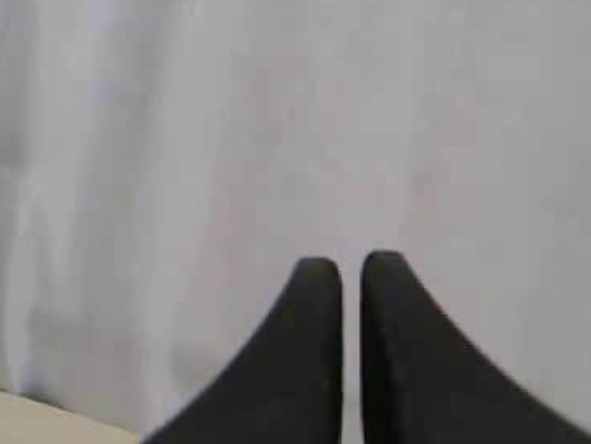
The z-distance from the camera to pixel <578, 388> is 0.857m.
Pixel <287, 185> has a depth from the camera of 0.895m.
Ranking pixel <72, 375> and pixel <518, 128> by depth, the farther comes out as pixel <72, 375>.
The photo places pixel <199, 52> at a depth of 0.892m.
Relative to the camera, pixel <65, 54> sits at a depth of 0.939m.
